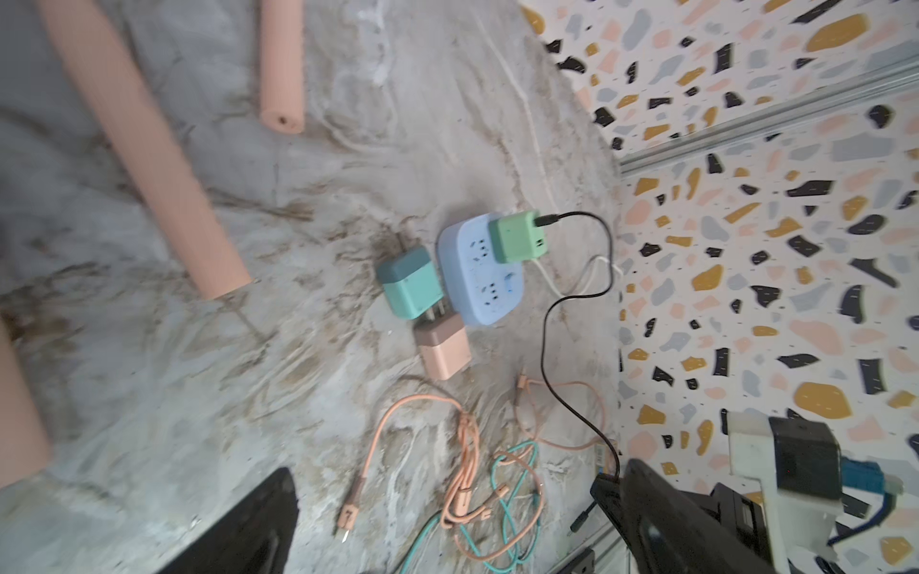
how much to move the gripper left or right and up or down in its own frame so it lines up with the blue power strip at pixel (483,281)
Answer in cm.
Right 2.8 cm and down 3.9 cm.
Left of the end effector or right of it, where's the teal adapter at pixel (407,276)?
Left.
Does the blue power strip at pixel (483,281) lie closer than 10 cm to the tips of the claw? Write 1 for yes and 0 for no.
0
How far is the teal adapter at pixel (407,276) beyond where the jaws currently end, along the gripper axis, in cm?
About 16.4 cm.
